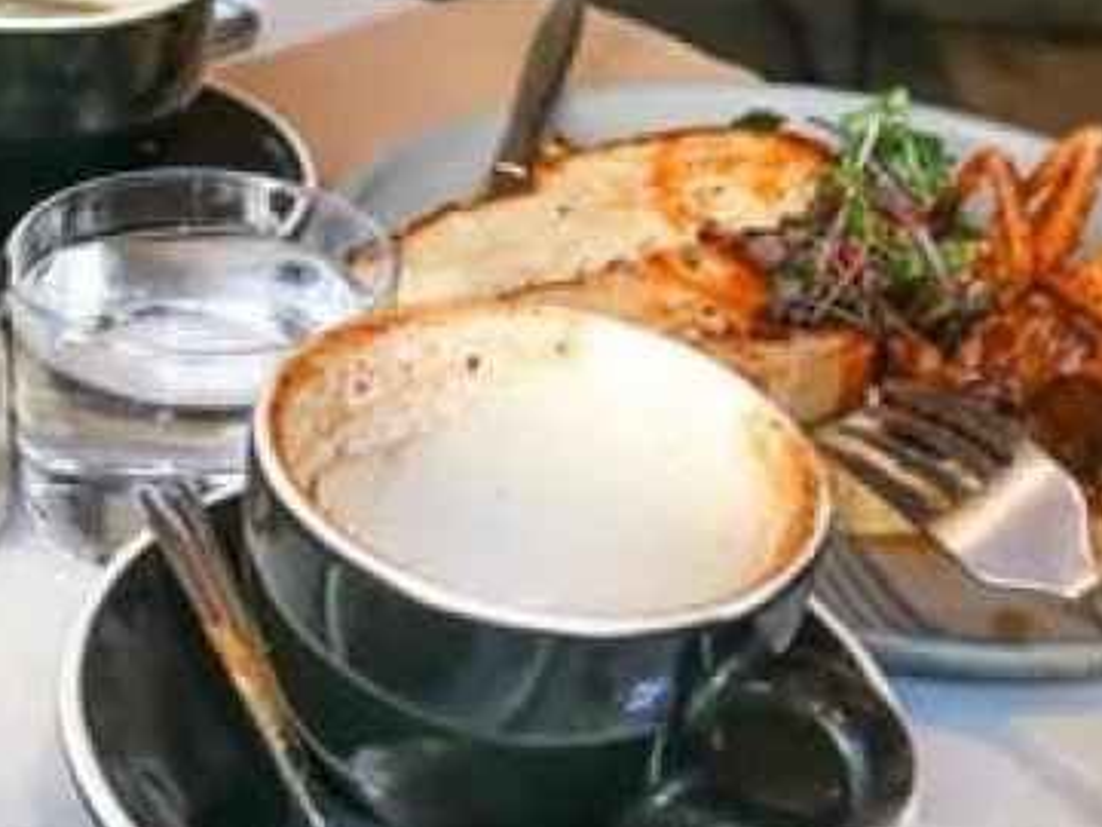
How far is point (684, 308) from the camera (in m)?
0.857
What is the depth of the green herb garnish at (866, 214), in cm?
90.2
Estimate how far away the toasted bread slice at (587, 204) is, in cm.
92.9
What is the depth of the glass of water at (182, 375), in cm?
80.8
